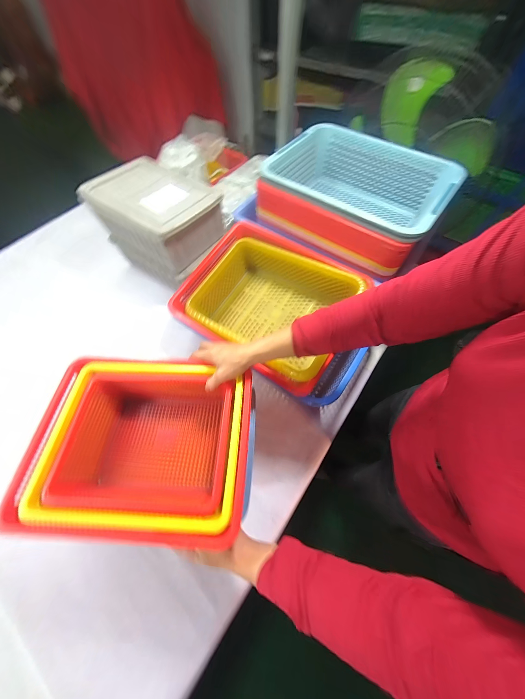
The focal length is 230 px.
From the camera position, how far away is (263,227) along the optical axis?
2.002 ft

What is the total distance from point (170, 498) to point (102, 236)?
821 millimetres

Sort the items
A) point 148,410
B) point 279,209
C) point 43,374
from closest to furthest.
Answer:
point 148,410, point 279,209, point 43,374

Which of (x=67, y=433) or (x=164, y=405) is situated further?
(x=164, y=405)

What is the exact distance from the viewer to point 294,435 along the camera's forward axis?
1.725 feet

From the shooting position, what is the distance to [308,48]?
5.434 ft

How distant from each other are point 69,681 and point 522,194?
2.189m

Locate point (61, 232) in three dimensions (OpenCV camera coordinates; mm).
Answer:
(-680, -395, 774)

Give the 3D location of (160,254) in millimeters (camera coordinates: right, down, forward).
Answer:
(-250, -232, 561)

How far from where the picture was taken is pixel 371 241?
1.536 ft

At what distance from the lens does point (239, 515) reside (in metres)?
0.333

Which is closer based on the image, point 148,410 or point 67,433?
point 67,433

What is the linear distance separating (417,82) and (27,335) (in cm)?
133.1

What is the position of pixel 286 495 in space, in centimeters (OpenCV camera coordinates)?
(5.0, 30.4, 47.6)

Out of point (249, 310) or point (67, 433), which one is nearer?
point (67, 433)

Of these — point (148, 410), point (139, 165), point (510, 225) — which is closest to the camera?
point (510, 225)

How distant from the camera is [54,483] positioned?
35.6 cm

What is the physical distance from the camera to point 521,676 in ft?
0.473

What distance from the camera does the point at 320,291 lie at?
0.580 metres

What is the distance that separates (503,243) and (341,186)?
25.01 inches

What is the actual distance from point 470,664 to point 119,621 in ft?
1.698

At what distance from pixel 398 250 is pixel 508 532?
0.442 metres

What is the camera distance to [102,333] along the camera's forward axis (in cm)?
79.3
